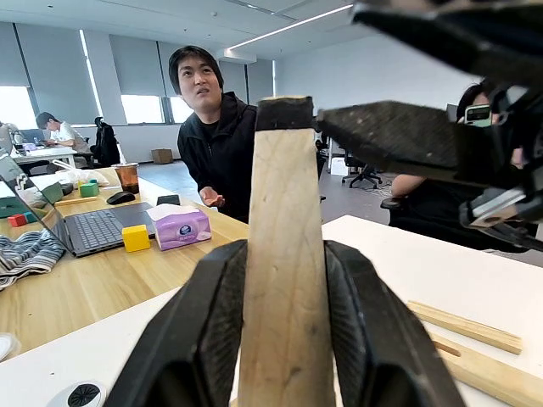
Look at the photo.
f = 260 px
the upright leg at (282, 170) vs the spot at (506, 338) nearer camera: the upright leg at (282, 170)
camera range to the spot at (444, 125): 10.0 cm
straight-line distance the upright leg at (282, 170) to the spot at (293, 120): 2.4 cm
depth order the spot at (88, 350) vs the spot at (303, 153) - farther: the spot at (88, 350)
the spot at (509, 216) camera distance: 10.2 cm
